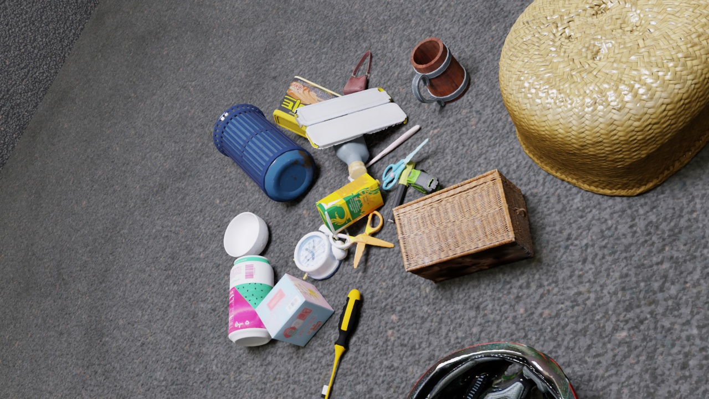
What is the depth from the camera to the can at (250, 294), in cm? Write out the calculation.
Opposite edges: (252, 255), (250, 346)
True span across the view ≈ 18.3 cm
Span in the image = √((252 - 250)² + (346 - 255)²) = 91 px
Focal length ≈ 510 px
Distance = focal length × true span / span in the image = 510 × 18.3 / 91 = 102.6 cm
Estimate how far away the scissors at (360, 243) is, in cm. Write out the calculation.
Opposite edges: (332, 244), (394, 245)
True span across the view ≈ 11.5 cm
Span in the image = √((394 - 332)² + (245 - 244)²) = 62 px
Distance = focal length × true span / span in the image = 510 × 11.5 / 62 = 94.6 cm
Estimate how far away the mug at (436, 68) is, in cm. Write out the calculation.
Opposite edges: (440, 40), (441, 106)
True span across the view ≈ 12.6 cm
Span in the image = √((441 - 440)² + (106 - 40)²) = 66 px
Distance = focal length × true span / span in the image = 510 × 12.6 / 66 = 97.4 cm
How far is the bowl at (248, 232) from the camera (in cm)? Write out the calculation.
Opposite edges: (223, 235), (269, 235)
True span across the view ≈ 10.0 cm
Span in the image = 269 - 223 = 46 px
Distance = focal length × true span / span in the image = 510 × 10.0 / 46 = 110.9 cm
